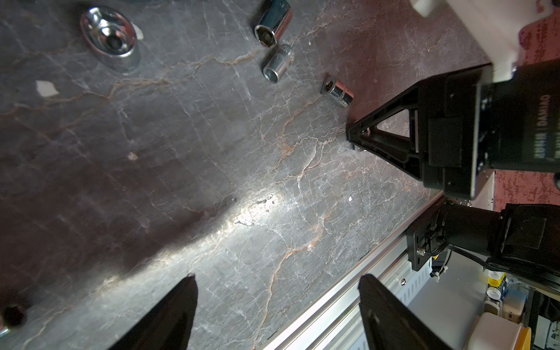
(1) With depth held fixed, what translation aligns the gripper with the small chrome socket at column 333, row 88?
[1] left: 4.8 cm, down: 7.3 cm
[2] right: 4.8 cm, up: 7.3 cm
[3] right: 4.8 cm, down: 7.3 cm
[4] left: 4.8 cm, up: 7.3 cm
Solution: 2
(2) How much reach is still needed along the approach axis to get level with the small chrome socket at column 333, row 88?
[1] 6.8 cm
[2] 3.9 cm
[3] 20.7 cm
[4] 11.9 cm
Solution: 4
